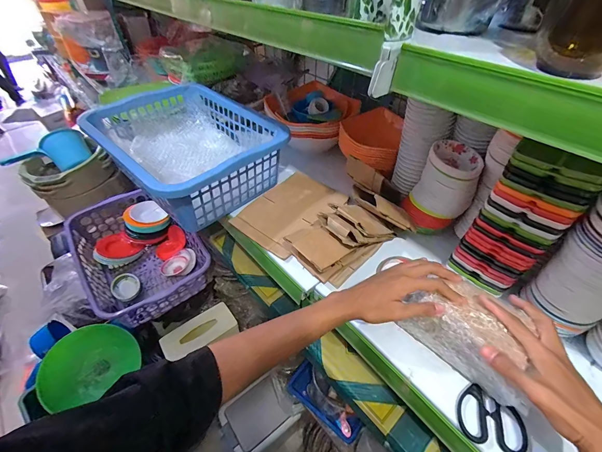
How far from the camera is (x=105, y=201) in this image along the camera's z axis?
0.977 m

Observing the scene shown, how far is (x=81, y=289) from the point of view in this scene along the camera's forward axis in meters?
0.991

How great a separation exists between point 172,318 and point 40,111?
1.732 meters

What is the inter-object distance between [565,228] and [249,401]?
3.246 feet

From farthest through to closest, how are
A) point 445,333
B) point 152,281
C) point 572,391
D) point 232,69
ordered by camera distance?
1. point 152,281
2. point 232,69
3. point 445,333
4. point 572,391

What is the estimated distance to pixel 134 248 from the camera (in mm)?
1001

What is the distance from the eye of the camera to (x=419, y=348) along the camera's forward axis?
0.446 m

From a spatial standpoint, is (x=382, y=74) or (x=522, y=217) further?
(x=522, y=217)

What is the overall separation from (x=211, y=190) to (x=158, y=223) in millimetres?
548

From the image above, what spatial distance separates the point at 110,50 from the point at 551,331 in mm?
1234

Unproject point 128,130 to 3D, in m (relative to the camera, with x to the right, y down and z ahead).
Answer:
(-0.435, -0.241, 0.733)

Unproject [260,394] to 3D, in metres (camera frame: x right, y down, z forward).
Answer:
(-0.137, 0.573, 0.986)

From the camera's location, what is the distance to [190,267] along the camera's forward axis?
0.942m

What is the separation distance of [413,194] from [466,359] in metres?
0.322

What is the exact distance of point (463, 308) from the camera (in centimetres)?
38.8

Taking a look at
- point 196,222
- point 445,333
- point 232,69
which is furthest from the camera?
point 232,69

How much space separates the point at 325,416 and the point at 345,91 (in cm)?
88.9

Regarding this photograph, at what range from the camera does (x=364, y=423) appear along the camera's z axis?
2.386 ft

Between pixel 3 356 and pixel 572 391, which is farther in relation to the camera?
pixel 3 356

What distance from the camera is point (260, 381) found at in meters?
1.023

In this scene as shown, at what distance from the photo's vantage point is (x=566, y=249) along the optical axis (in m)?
0.385

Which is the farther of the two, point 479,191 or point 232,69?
point 232,69

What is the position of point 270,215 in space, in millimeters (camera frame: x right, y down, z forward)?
(-63, -21, 604)
